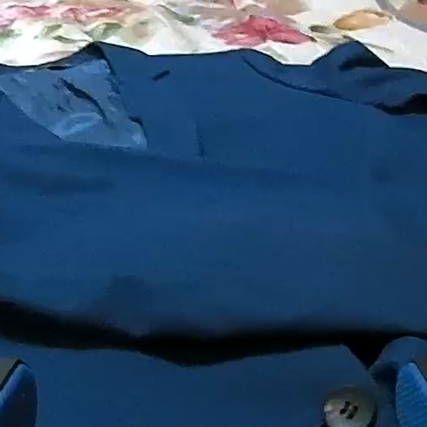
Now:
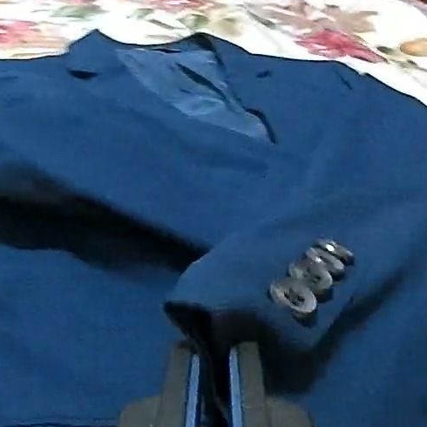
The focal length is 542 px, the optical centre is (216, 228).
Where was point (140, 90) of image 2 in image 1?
[16, 116]
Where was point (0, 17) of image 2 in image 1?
out of view
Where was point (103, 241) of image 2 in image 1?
out of view
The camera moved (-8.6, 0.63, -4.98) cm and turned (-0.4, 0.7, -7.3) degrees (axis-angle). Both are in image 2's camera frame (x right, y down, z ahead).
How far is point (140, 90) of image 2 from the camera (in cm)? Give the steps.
Match in image 1: (16, 116)
Lens distortion: too large to triangulate
Depth by eye ≈ 43.2 cm
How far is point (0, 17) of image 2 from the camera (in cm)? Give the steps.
Match in image 1: out of view, so can't triangulate
Depth by eye ≈ 60.3 cm
